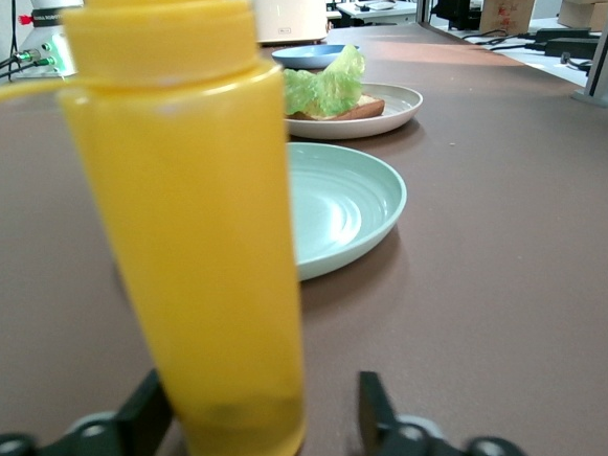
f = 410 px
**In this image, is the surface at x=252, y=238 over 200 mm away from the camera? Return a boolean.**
false

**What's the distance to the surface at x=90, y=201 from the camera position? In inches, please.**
I'd say 14.2 in.

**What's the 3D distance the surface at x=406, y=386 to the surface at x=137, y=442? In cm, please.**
My estimate is 11.0 cm.

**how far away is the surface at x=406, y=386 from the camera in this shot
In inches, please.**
Close to 6.9 in.

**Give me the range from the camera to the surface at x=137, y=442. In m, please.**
Its depth is about 0.116 m.

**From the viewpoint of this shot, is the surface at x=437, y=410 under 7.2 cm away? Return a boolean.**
false

